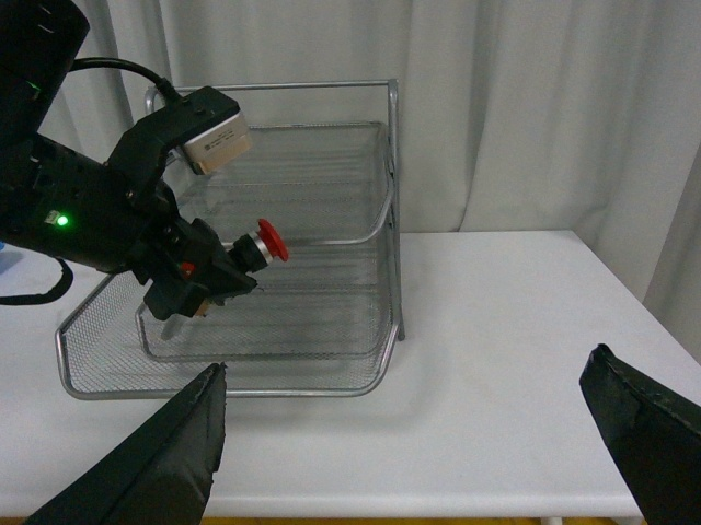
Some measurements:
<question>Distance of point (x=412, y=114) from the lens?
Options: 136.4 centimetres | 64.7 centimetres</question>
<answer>64.7 centimetres</answer>
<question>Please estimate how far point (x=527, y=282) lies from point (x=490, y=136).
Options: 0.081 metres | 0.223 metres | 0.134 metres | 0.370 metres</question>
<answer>0.223 metres</answer>
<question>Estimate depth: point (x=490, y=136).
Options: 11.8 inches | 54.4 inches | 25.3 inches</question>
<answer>25.3 inches</answer>
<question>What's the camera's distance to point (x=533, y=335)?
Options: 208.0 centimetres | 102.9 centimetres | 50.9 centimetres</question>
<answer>50.9 centimetres</answer>
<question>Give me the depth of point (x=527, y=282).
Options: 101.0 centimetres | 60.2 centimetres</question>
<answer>60.2 centimetres</answer>
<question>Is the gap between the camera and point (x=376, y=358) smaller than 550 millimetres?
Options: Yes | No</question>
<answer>Yes</answer>
